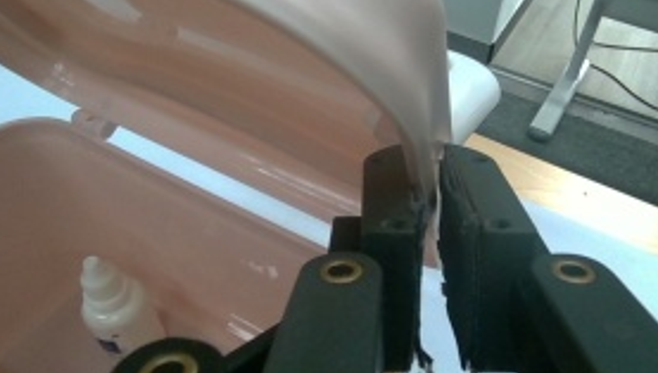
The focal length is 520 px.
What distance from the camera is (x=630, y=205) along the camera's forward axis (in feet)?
1.40

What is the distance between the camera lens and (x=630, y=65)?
1716mm

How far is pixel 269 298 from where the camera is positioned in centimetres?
26.1

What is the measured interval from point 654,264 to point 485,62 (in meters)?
1.44

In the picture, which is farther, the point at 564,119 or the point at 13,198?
the point at 564,119

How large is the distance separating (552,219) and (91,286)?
0.31m

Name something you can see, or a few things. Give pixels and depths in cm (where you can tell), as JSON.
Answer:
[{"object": "raised lid", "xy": [233, 5]}, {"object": "small white bottle", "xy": [115, 307], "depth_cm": 26.7}]

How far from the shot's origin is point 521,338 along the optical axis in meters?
0.07

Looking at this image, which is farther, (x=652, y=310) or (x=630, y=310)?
(x=652, y=310)

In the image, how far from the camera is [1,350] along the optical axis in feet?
1.01

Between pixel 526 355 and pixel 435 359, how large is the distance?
0.828ft

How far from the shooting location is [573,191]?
0.44m

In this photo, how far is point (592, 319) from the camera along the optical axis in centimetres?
5.8

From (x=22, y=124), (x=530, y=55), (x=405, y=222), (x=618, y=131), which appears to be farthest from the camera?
(x=530, y=55)

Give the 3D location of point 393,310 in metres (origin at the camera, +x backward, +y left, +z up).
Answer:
(-0.079, -0.010, -0.019)

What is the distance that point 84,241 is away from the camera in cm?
32.1

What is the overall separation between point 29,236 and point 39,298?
4.6 centimetres

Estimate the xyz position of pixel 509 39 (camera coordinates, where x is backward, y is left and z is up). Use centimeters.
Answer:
(-181.3, -66.4, 54.1)
